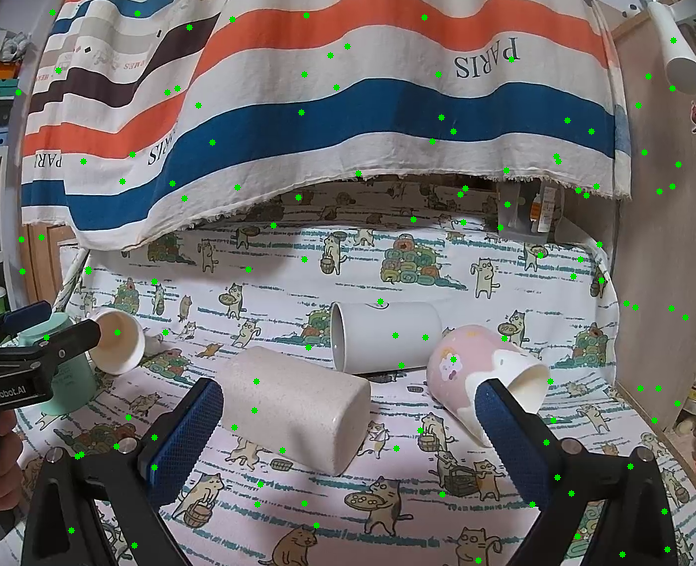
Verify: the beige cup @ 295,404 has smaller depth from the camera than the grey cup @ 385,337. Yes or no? yes
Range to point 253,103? 11.1 inches
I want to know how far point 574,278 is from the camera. 13.3 inches
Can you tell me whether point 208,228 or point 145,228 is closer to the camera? point 145,228
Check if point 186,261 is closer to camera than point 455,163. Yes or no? no
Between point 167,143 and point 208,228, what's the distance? 6.1 inches
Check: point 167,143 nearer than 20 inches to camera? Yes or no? yes
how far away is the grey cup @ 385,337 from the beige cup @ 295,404 5.6 inches
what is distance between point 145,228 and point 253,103 8.7 inches
